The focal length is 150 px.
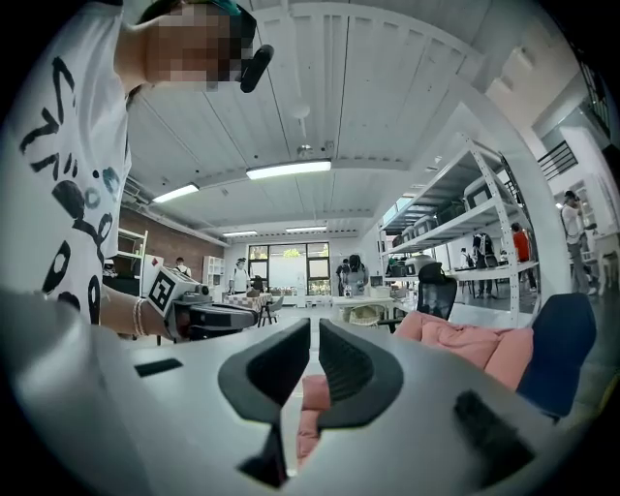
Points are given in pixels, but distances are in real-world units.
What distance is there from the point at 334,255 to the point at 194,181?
4549mm

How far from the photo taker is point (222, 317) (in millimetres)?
189

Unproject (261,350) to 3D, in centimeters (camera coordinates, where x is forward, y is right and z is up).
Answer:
(5.3, -2.3, -4.3)

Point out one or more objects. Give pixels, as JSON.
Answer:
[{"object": "armchair", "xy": [475, 354]}]

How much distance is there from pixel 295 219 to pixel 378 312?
3.109 metres

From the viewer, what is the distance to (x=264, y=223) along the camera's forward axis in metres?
4.106

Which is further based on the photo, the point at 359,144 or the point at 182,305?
the point at 359,144

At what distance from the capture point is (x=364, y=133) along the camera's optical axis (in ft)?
5.360

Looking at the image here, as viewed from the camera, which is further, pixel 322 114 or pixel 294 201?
pixel 294 201

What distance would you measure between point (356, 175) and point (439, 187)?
1.720m

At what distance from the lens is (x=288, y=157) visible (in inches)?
82.02

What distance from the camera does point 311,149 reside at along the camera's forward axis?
5.107 feet

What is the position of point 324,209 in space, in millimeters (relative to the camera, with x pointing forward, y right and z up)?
(3963, 279, 1076)

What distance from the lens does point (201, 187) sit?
2231mm

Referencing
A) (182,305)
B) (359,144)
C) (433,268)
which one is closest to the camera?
(182,305)

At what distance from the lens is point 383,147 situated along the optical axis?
73.02 inches

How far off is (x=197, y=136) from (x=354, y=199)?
329.9 centimetres

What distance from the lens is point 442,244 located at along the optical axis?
65.72 inches
